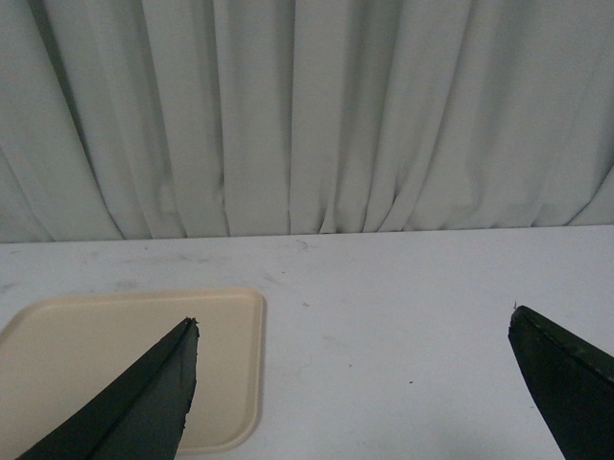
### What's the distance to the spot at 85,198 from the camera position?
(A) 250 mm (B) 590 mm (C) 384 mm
B

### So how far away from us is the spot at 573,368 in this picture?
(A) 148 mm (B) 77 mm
B

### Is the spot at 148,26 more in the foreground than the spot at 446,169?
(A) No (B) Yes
B

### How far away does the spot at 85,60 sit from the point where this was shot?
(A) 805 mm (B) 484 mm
B

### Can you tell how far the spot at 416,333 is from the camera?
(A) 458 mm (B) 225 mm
A

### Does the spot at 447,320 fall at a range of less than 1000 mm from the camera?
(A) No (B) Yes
B

